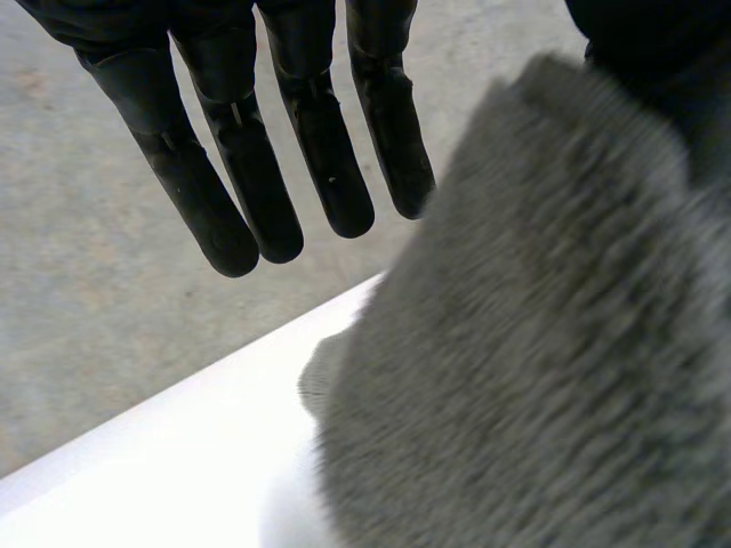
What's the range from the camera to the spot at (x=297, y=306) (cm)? about 64.4cm
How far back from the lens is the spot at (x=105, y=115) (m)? about 0.549m
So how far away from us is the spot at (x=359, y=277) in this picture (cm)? about 67.3cm
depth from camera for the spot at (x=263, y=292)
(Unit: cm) about 62.6cm
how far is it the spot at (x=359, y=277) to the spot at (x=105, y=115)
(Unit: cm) about 39.1cm
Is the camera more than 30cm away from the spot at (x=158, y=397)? yep
